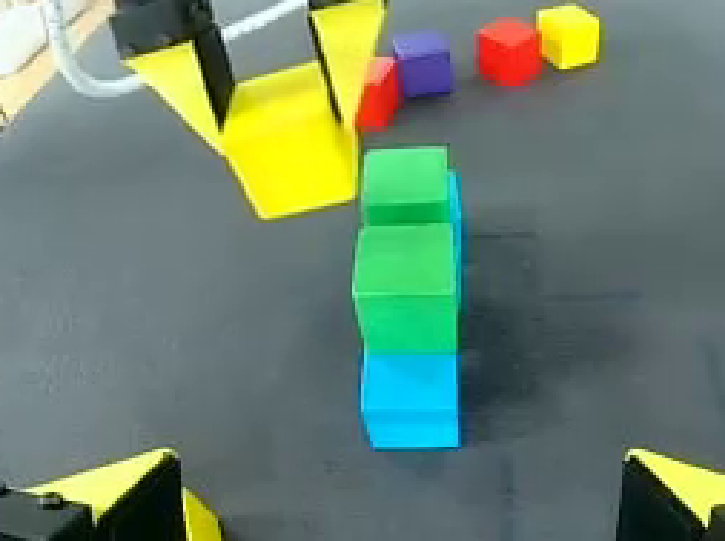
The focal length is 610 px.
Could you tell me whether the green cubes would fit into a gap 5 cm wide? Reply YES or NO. YES
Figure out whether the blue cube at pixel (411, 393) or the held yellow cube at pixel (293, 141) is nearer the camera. Pretty sure it's the held yellow cube.
